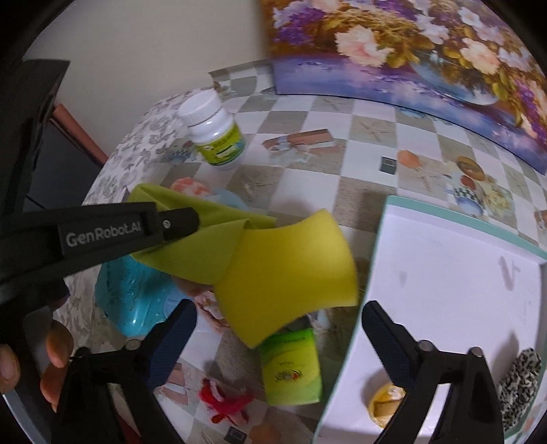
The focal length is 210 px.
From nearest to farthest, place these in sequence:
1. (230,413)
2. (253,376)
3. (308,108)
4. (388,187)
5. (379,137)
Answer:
(230,413) < (253,376) < (388,187) < (379,137) < (308,108)

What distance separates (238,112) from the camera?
323 millimetres

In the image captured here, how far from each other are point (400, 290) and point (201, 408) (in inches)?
9.05

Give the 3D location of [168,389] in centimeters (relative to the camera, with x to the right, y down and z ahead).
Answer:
(-12.5, 17.0, 17.1)

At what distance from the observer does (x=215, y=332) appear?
0.188 m

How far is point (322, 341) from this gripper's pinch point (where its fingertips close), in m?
0.072

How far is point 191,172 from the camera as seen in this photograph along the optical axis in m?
0.285

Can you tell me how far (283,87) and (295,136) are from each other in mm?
136

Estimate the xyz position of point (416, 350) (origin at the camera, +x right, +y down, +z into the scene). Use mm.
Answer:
(56, 44, 62)

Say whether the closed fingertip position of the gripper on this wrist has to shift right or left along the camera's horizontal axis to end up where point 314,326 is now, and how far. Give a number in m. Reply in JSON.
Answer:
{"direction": "right", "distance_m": 0.032}

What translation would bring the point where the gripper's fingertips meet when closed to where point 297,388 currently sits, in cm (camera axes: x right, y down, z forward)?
(1.5, 7.7, 0.3)

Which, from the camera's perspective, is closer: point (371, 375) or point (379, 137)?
point (371, 375)

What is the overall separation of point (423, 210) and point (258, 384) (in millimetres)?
223

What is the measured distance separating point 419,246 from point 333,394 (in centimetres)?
15.2

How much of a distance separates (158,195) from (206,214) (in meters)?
0.039

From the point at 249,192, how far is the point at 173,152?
204 millimetres

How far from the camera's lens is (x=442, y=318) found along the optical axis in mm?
138

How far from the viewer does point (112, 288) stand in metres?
0.130

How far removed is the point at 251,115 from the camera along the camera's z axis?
30.8 cm

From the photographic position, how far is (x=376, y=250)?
0.148 m

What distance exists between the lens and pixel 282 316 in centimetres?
12.4

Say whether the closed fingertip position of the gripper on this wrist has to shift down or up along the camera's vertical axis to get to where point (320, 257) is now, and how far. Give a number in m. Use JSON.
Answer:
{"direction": "up", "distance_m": 0.025}

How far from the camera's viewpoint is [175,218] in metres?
0.115

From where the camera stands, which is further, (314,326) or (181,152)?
(181,152)

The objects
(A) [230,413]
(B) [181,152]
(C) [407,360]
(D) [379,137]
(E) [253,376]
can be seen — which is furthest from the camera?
(B) [181,152]

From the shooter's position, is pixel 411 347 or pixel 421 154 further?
pixel 421 154

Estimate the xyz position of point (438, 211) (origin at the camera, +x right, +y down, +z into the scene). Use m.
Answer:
(0.152, -0.027, 0.153)
